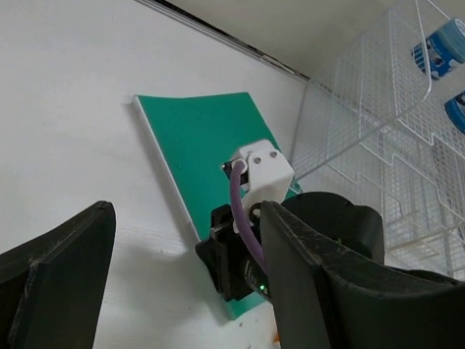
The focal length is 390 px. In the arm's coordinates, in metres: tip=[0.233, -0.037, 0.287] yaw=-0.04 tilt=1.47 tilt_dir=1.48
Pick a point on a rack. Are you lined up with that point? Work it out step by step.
Rack: pixel (357, 139)
Where the gripper would land, going straight down: (51, 327)
Error right in the image ≈ 0.325 m
Error up in the image ≈ 0.241 m
Image right, in the arm's axes = (cos(yaw), sin(yaw)) = (cos(-0.04), sin(-0.04)) = (0.999, -0.040)
Image up, in the arm's axes = (-sin(yaw), cos(yaw)) = (0.040, 0.999)
Move = error right × image right + error up × image up = 0.325 × (0.999, -0.040) + 0.241 × (0.040, 0.999) = (0.334, 0.228) m
Target = tip + move = (0.233, -0.037) + (0.334, 0.228) = (0.567, 0.191) m
Length of the move = √(0.334² + 0.228²) = 0.404 m
Lined up (within 0.02 m)? 0.404 ≥ 0.02, so no
